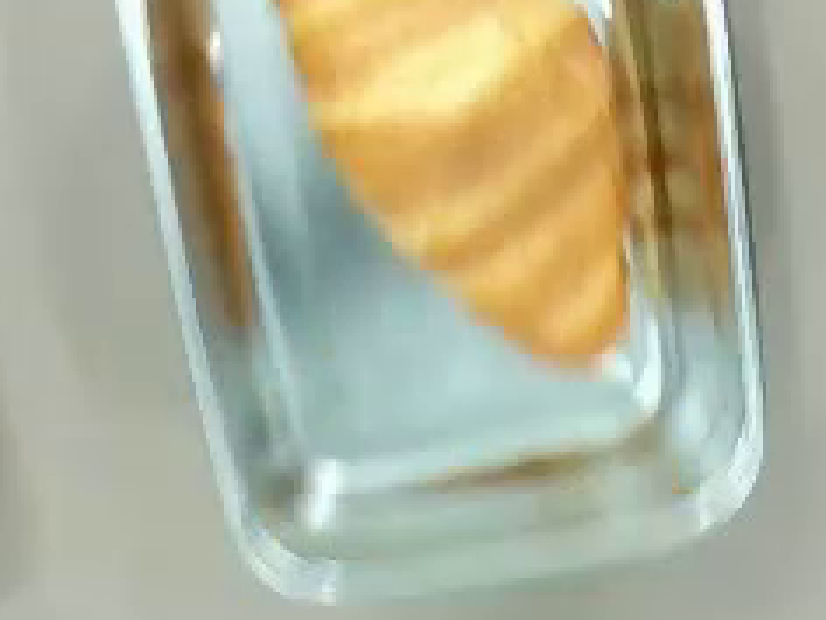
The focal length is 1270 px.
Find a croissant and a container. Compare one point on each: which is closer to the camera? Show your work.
Croissant: at (449, 99), depth ≈ 27.2 cm
Container: at (484, 541), depth ≈ 30.6 cm
Comparison: 27.2 < 30.6
Closer to the camera: croissant
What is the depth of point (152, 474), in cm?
33.8
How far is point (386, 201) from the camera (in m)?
0.29
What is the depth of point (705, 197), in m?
0.29
